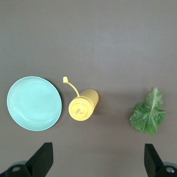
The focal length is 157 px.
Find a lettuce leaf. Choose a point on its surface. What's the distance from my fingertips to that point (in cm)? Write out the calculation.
Where the fingertips would meet: at (100, 147), depth ~ 16.4 cm
Lettuce leaf: at (148, 114), depth ~ 54.5 cm
Ahead = object depth - fingertip depth = 54.5 - 16.4 = 38.1 cm
Right of the fingertips ~ 14.2 cm
Down from the fingertips ~ 2.3 cm
Straight-line distance = sqrt(ahead**2 + right**2 + down**2) = sqrt(38.1**2 + 14.2**2 + 2.3**2) = 40.7 cm
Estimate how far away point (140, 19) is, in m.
0.516
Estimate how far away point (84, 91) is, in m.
0.514
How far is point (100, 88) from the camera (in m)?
0.557
